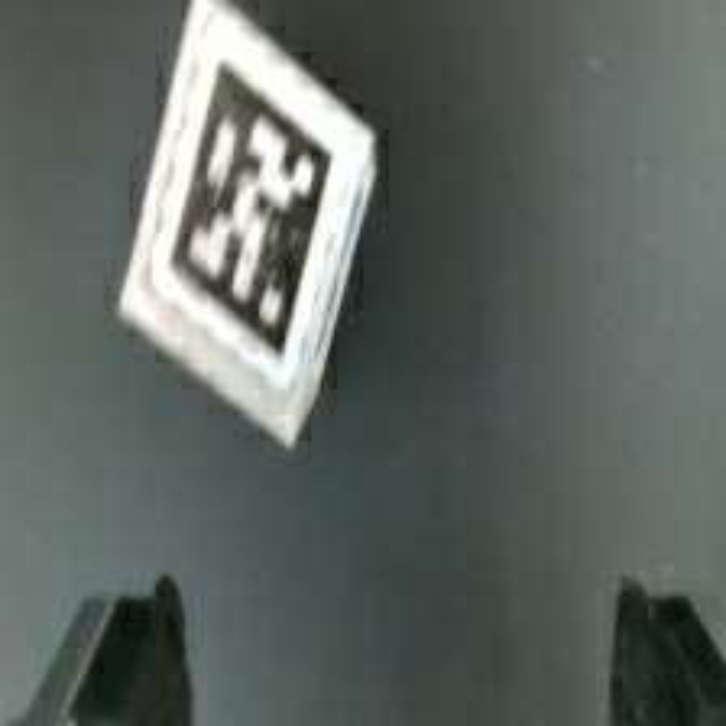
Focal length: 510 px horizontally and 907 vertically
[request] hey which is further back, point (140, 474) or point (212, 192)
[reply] Point (140, 474)
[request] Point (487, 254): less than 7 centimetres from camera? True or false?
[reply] False
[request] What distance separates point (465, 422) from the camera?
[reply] ~11.1 centimetres
